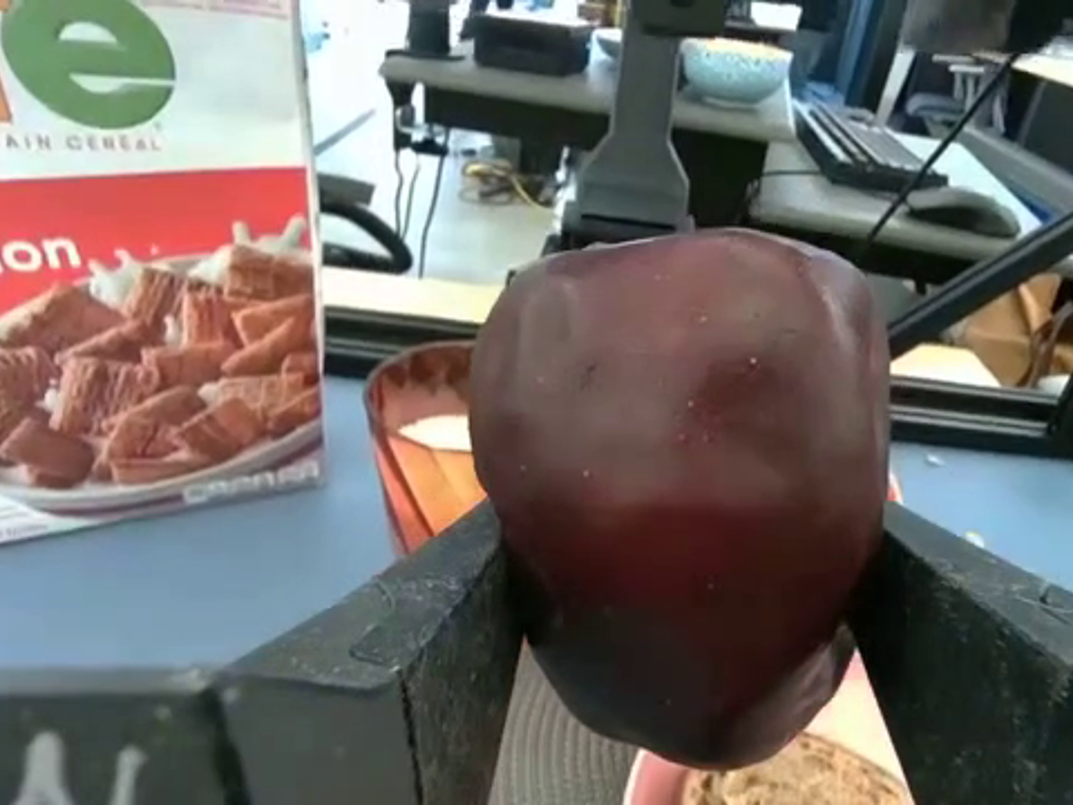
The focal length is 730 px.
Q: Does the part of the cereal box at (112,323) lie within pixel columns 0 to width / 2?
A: yes
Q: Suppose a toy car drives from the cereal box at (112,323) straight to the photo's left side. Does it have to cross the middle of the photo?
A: no
